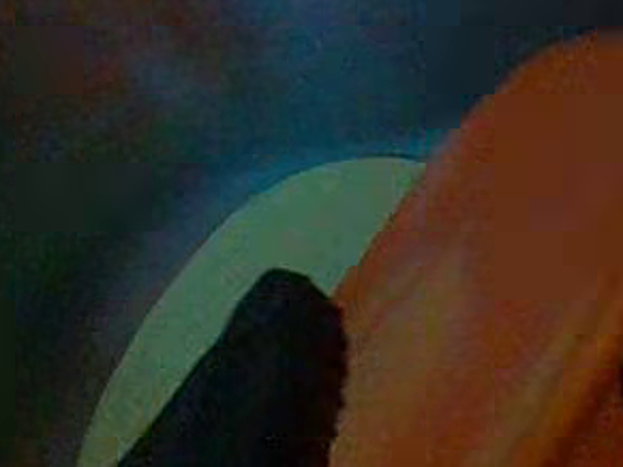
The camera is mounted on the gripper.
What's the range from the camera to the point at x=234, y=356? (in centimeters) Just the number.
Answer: 8.1
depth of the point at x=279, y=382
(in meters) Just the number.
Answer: 0.077
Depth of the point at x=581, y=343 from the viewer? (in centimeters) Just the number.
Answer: 8.3
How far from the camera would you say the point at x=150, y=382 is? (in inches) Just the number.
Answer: 12.6
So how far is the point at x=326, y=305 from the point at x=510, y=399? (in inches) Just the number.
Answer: 0.8
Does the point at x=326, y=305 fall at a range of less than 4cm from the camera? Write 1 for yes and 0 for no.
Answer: 0
